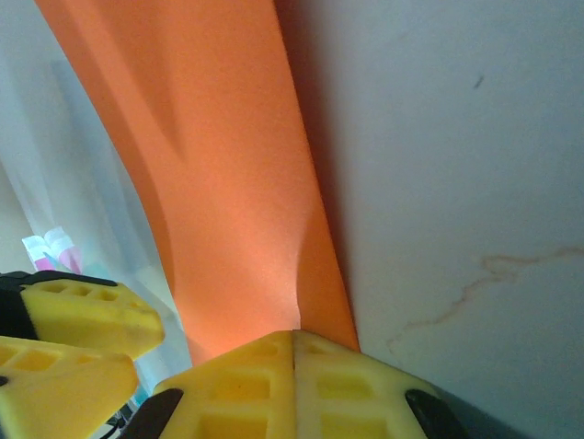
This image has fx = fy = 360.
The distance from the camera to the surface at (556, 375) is five centimetres.
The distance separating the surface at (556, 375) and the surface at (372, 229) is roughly three centimetres.
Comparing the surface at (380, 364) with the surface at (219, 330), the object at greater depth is the surface at (219, 330).
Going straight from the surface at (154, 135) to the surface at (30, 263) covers sixty-five centimetres.
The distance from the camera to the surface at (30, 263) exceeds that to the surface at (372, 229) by fifty-four centimetres.
